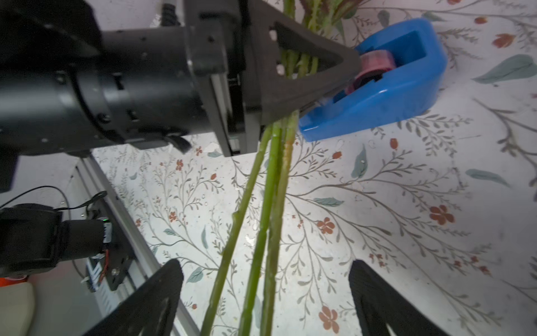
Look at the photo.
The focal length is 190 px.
Getting the TCP in line with the blue tape dispenser takes 9.6 cm to the right and 6.7 cm up.
The blue tape dispenser lies ahead of the gripper tips, along the gripper axis, by 8.5 cm.
